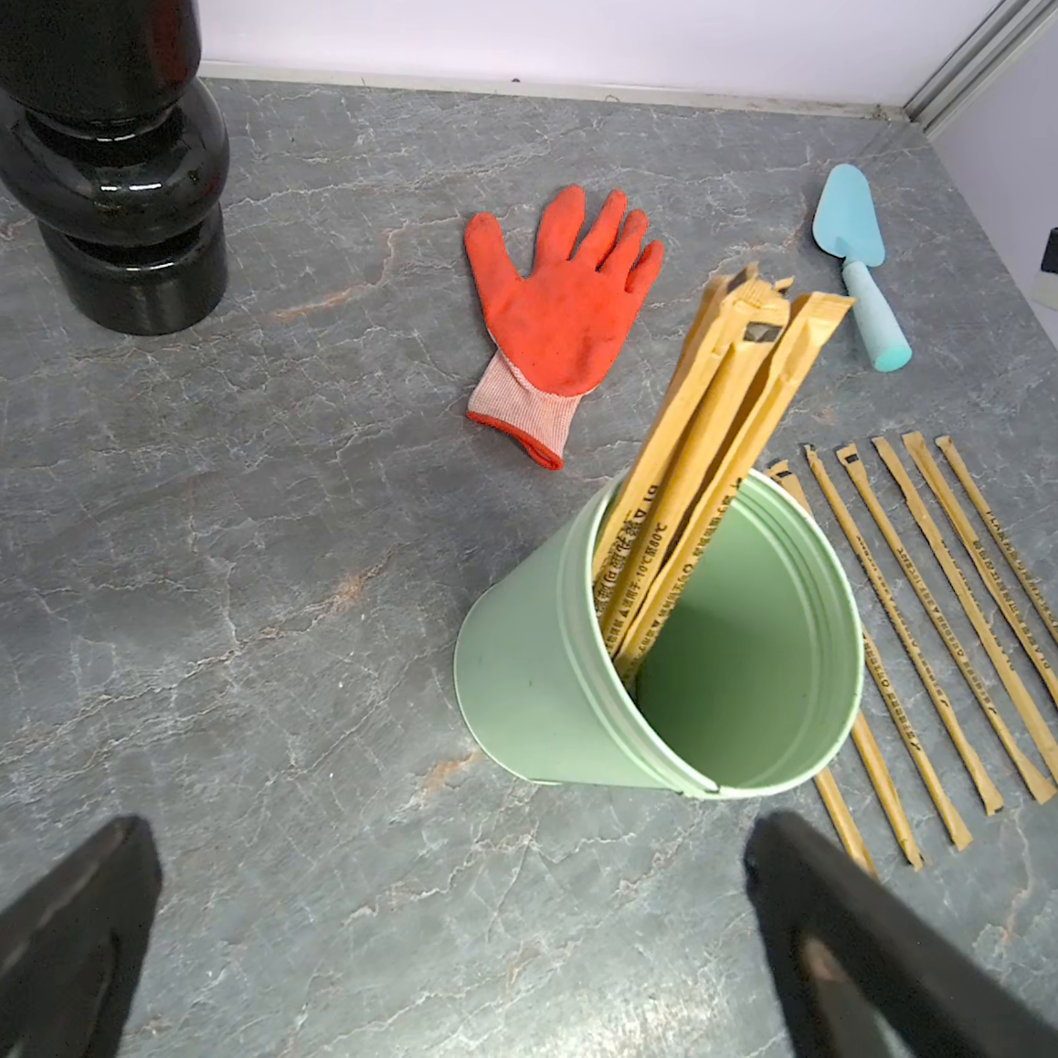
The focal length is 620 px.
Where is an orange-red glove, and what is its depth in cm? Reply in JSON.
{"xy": [564, 313], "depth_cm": 42.1}
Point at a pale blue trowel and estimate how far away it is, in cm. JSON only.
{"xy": [844, 226], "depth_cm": 53.1}
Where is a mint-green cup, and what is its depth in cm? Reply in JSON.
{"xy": [746, 709], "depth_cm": 24.3}
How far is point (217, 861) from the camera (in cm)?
27.4
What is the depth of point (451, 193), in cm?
45.4
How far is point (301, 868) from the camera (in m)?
0.281
